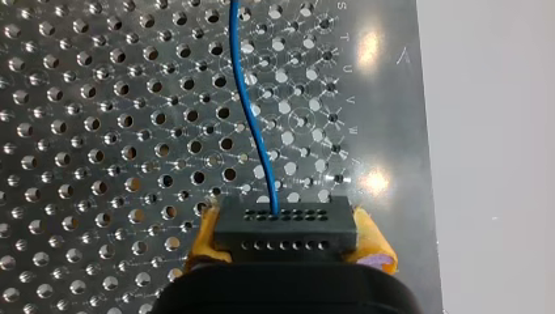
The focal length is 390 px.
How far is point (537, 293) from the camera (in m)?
0.27
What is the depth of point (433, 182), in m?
0.26
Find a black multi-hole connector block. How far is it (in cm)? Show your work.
Location: (309, 234)
Endpoints: (215, 228), (355, 228)
Size in pixels = 355 - 215 = 140 px
True size ≈ 4.0 cm
Depth = focal length · true size / size in pixels = 390 · 4.0 / 140 = 11.1 cm
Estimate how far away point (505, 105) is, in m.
0.27
